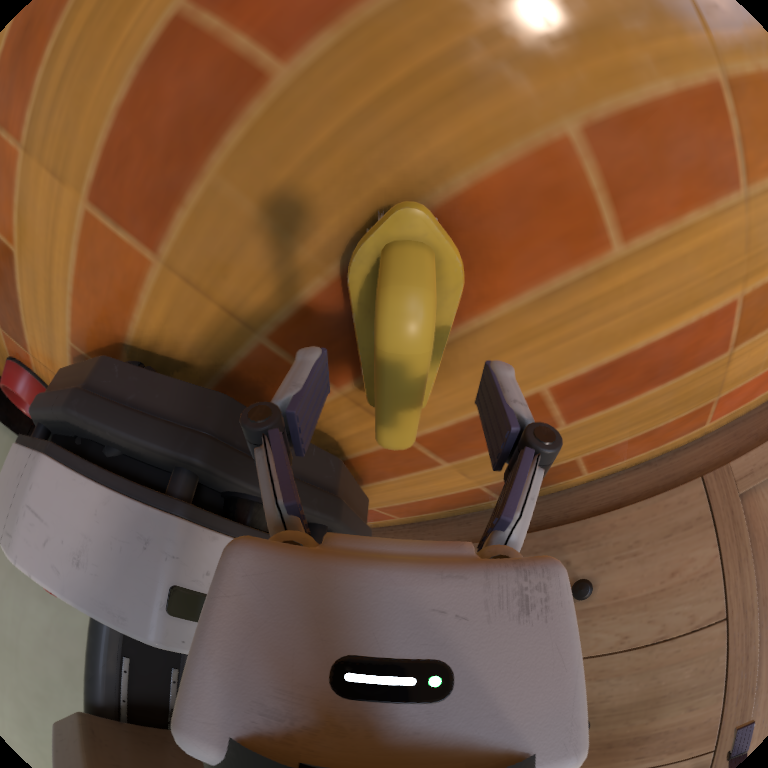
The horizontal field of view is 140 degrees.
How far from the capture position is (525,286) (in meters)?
0.190

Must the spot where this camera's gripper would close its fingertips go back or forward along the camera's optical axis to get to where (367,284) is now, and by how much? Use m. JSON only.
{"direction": "forward", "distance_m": 0.024}

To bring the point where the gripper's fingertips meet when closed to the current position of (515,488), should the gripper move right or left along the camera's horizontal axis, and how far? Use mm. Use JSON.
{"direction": "right", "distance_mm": 28}

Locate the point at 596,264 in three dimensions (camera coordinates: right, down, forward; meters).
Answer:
(0.143, -0.080, 0.167)

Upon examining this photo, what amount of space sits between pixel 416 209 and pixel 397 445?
13.7 centimetres

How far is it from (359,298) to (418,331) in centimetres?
5.5

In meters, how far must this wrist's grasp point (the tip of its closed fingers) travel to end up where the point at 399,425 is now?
0.046

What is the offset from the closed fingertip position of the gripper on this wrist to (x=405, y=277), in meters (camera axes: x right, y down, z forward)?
(0.000, -0.046, -0.009)

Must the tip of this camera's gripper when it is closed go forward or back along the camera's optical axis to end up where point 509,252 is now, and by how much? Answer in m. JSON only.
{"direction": "forward", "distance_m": 0.036}

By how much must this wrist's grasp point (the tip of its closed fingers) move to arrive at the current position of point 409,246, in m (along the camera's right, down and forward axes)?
(0.003, -0.065, 0.000)

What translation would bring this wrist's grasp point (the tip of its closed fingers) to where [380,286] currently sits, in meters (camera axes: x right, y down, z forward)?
(-0.010, -0.043, -0.006)

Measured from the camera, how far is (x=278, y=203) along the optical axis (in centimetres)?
15.7

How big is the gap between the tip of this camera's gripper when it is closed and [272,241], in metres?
0.128

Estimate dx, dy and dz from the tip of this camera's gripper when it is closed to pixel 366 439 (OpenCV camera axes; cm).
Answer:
(-2.9, 6.4, 23.0)

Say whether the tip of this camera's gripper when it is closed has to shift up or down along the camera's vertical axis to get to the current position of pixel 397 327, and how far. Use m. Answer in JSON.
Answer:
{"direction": "up", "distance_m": 0.024}

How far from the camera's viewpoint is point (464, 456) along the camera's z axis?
387 millimetres

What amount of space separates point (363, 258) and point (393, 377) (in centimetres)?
6.1

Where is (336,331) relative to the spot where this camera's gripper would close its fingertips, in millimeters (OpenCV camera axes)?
(-45, -42, 100)

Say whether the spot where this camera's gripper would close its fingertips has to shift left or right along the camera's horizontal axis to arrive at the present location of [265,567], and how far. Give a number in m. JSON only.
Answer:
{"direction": "left", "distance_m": 0.030}

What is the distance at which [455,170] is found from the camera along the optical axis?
13.7 cm
